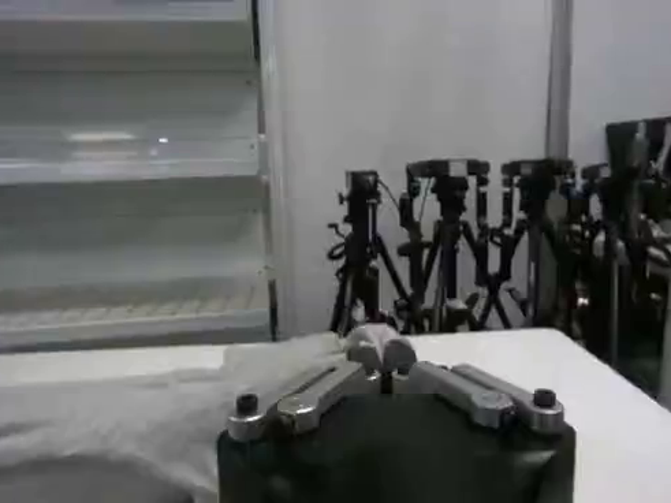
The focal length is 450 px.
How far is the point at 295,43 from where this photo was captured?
5.245 ft

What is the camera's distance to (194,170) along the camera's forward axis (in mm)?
1078

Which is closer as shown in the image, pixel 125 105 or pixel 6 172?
pixel 6 172

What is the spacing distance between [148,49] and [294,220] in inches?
26.68

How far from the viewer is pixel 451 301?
1.32 meters

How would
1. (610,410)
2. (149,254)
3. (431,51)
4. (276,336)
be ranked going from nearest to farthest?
1. (610,410)
2. (276,336)
3. (149,254)
4. (431,51)

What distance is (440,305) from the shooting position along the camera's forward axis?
4.226 ft

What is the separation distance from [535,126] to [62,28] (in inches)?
60.94

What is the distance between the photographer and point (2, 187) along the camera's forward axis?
4.546 ft

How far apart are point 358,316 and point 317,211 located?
0.54 m

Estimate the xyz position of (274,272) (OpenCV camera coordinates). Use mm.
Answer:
(-132, 47, 1001)

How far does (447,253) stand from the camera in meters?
1.27

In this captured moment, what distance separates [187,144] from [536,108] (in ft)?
4.22

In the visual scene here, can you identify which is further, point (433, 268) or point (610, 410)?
point (433, 268)

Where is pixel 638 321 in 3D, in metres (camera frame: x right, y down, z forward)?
(0.894, 0.207, 1.257)

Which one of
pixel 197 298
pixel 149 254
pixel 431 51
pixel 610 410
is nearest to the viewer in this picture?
pixel 610 410

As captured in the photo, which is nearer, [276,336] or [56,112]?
[276,336]

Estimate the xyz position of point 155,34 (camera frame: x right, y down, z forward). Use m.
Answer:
(-0.456, -0.549, 1.190)

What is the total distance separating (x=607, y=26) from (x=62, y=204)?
2.02 meters

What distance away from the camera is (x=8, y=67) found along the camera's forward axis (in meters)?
1.37

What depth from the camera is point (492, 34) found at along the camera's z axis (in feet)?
5.44

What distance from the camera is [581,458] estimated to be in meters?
0.40

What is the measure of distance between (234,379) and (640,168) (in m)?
1.25
